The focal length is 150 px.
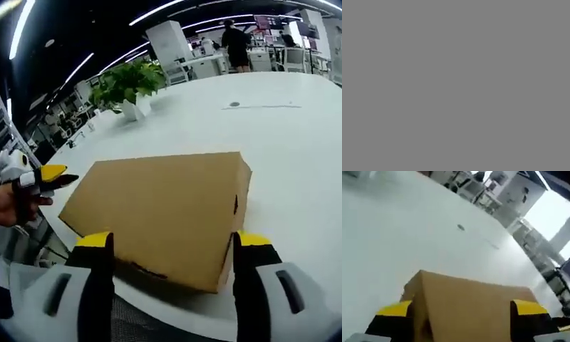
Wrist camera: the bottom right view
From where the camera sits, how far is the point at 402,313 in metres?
0.095

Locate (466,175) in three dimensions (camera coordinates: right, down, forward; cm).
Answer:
(22.1, -185.7, 301.6)

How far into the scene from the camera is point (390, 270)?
0.258m

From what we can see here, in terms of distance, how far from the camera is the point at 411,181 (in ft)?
2.232

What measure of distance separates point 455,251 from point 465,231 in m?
0.211

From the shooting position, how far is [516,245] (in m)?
1.079

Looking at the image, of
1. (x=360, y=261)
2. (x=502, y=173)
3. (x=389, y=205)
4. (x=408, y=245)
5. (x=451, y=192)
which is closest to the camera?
(x=360, y=261)

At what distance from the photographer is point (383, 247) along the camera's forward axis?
285mm

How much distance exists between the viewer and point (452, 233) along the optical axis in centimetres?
53.5

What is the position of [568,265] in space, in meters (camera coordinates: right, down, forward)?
(0.843, 0.095, 0.875)

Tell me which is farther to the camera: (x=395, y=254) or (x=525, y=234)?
(x=525, y=234)

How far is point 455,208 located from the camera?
0.805 meters

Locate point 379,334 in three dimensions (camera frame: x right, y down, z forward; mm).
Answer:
(-45, 47, 70)

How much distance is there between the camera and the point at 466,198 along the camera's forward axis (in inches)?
111.94

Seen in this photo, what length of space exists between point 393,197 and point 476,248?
0.366 metres

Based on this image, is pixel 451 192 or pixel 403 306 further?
pixel 451 192

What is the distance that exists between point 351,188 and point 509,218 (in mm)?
3563

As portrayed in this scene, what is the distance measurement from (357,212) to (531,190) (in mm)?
6695

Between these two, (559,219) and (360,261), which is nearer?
(360,261)

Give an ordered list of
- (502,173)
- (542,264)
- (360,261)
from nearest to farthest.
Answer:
(360,261), (542,264), (502,173)

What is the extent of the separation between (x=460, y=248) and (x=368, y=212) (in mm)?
309

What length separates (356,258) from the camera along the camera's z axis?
0.726ft

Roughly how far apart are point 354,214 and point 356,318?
24.3cm
